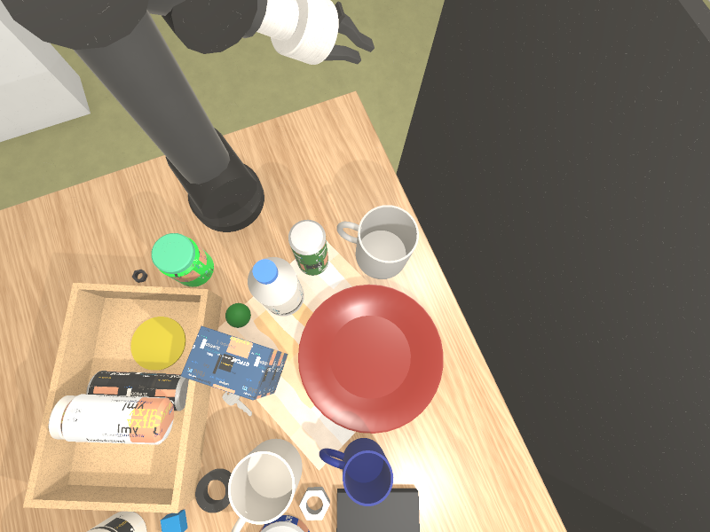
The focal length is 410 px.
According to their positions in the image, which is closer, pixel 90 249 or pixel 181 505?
pixel 181 505

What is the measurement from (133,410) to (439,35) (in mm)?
779

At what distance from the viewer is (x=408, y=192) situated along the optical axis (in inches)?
48.57

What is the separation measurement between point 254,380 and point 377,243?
1.069 feet

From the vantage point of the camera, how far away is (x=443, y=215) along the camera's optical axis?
1041 millimetres

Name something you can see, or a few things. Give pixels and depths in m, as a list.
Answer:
- nut (307, 510): 0.593 m
- plate (370, 358): 0.662 m
- jar (112, 419): 0.533 m
- can (140, 386): 0.593 m

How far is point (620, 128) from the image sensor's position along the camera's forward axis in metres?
0.453

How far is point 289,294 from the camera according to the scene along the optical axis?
22.01 inches

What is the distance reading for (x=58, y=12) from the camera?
0.278m

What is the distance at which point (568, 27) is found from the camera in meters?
0.469

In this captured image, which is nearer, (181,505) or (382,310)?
(181,505)

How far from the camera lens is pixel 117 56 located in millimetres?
347

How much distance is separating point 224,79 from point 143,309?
140.9 cm

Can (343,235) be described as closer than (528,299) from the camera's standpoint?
Yes

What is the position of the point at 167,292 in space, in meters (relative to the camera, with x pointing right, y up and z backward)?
(-0.280, -0.039, -0.608)

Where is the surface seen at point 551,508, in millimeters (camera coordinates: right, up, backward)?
(299, -369, -620)

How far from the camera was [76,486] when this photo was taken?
0.598 m

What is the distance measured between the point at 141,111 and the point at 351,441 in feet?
1.730
